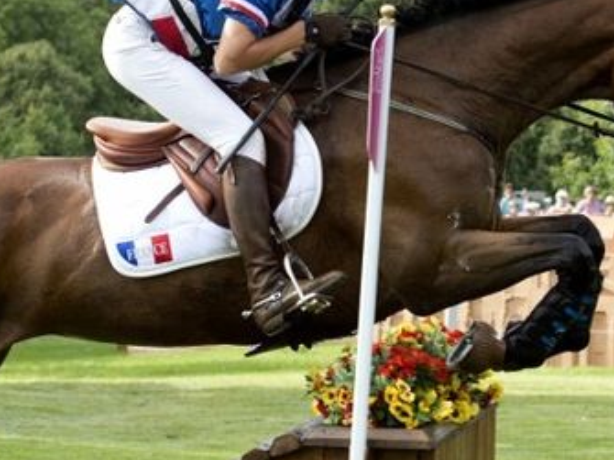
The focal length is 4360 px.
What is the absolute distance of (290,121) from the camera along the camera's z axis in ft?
49.3

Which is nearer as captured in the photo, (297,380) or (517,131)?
(517,131)

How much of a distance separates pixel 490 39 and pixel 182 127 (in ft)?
4.10

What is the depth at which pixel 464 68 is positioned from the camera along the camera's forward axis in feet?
50.7

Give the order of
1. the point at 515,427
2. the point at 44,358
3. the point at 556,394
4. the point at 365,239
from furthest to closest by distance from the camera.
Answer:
the point at 44,358 > the point at 556,394 > the point at 515,427 > the point at 365,239

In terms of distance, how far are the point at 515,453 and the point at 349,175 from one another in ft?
55.7

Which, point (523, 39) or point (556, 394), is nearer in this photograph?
point (523, 39)

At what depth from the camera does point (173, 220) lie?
14963 mm

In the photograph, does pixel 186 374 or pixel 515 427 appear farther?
pixel 186 374

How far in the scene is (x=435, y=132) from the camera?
15033 mm

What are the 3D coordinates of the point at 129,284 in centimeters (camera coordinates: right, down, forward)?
(-61, 19, 1506)

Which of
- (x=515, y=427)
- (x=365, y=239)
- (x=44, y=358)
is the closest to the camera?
(x=365, y=239)

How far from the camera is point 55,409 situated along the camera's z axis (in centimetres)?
3925

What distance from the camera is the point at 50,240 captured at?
1539cm

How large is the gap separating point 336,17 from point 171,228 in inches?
36.5

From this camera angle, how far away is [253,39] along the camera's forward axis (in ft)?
47.8

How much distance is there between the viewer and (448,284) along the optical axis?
48.4 feet

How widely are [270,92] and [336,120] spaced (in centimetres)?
26

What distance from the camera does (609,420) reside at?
120 feet

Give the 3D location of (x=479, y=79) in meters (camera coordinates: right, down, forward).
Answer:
(0.61, -0.53, 15.43)

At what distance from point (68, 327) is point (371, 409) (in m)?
1.13

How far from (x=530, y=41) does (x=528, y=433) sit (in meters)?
19.3

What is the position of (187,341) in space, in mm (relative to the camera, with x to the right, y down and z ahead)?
(-420, 394, 15362)
